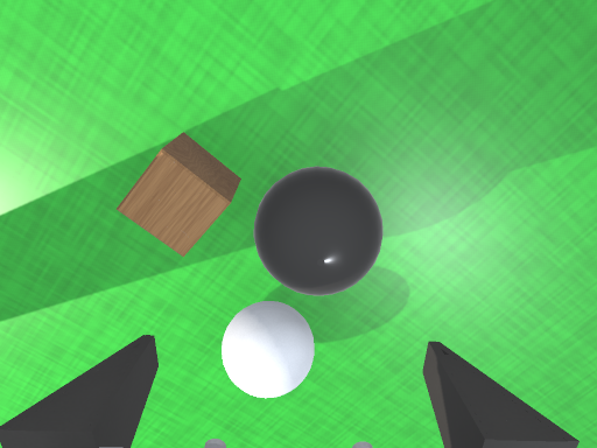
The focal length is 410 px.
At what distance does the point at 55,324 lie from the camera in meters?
0.281

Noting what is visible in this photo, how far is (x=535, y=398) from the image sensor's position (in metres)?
0.306

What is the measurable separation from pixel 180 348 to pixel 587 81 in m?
0.295

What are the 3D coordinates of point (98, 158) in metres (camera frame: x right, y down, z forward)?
(-0.114, -0.038, 0.233)

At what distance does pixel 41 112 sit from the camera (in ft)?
0.730

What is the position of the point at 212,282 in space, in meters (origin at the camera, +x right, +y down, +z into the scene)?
(-0.056, 0.038, 0.266)

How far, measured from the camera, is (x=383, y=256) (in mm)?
258

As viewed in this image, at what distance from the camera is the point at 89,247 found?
0.841 feet

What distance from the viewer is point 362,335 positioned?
283mm

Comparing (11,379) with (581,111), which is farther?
(11,379)

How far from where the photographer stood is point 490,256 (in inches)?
10.13

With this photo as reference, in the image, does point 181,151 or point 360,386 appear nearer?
point 181,151

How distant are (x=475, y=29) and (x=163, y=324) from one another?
0.257 meters

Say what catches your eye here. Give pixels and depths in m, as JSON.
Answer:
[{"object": "block", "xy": [180, 194], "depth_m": 0.198}, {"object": "ball", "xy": [318, 231], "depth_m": 0.180}]

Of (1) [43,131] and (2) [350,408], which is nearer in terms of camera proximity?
(1) [43,131]

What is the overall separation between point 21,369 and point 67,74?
217mm

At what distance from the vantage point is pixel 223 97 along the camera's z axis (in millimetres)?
219

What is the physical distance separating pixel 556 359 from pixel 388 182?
0.186m
